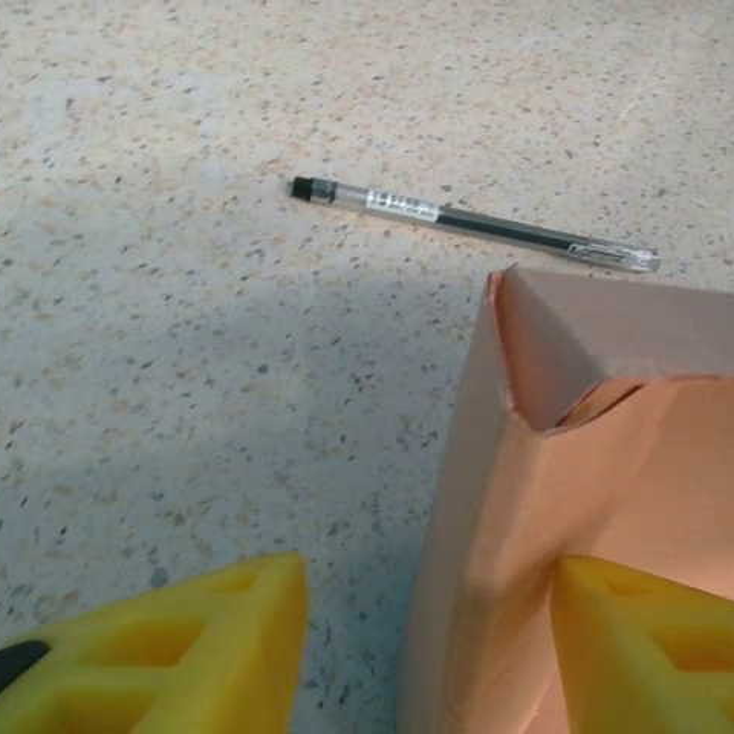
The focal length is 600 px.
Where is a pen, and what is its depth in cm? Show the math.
Position in the image: (592, 251)
Endpoints: (293, 187), (658, 264)
Apparent size = sqrt((658 - 293)^2 + (264 - 187)^2) = 373 px
True size: about 14.4 cm
Depth = focal length * true size / apparent size = 600 * 14.4 / 373 = 23.2 cm
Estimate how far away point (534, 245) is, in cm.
22.9
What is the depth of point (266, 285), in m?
0.19
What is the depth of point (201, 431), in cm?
16.1
